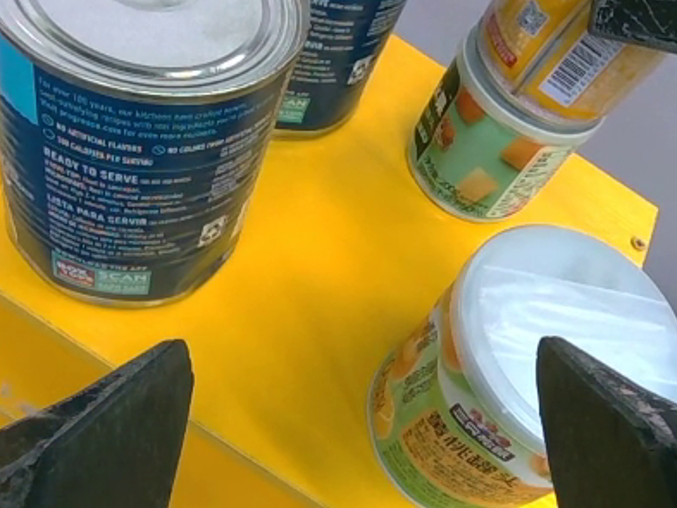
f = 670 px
[request] How far does pixel x=93, y=460 lie from the point of view of this shot?
[reply] It's 95mm away.
[request] Given pixel x=403, y=310 and pixel x=142, y=283, return the one farther from the camera.
[reply] That would be pixel x=403, y=310.
[request] Pixel x=441, y=414 or pixel x=169, y=31: which one is farther away from the camera?
[reply] The farther one is pixel x=441, y=414.
